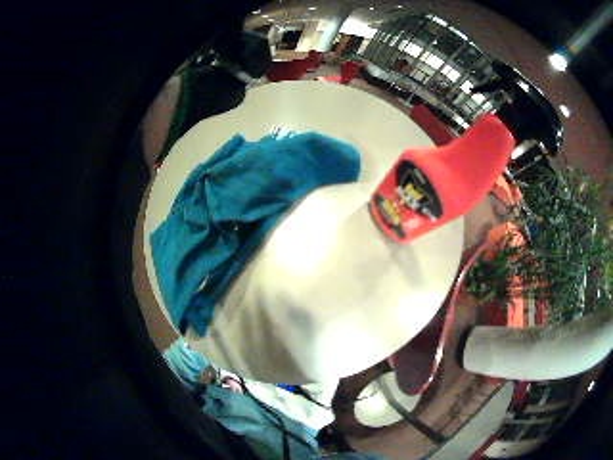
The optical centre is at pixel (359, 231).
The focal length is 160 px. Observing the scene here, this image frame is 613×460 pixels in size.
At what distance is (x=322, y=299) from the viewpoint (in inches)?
7.70

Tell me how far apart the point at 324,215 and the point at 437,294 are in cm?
24.3

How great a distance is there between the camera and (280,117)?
0.30 m

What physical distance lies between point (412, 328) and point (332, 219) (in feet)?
0.73

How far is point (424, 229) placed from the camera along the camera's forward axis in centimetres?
19.2

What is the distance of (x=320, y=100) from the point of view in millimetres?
383

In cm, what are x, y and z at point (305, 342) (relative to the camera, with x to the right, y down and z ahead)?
(-7.1, 14.5, 16.6)

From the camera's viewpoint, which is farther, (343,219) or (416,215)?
(343,219)

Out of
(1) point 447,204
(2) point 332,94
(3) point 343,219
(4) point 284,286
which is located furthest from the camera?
(2) point 332,94

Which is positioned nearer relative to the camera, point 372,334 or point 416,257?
point 372,334

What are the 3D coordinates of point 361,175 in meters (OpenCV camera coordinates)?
(0.003, -0.109, 0.292)

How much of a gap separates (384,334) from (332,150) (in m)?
0.28

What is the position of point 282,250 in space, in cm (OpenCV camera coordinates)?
(-10.7, 2.5, 20.1)

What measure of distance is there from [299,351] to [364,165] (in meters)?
0.34

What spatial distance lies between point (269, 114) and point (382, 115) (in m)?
0.36

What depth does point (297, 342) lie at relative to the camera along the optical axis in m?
0.16

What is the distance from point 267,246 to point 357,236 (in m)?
0.14

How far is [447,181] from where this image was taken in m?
0.13

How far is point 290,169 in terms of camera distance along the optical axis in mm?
193

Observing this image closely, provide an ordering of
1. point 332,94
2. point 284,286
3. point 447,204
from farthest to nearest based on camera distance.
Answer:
point 332,94, point 284,286, point 447,204

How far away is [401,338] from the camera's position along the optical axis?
0.679 ft

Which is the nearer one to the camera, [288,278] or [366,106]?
[288,278]

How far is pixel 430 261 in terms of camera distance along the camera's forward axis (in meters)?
0.27
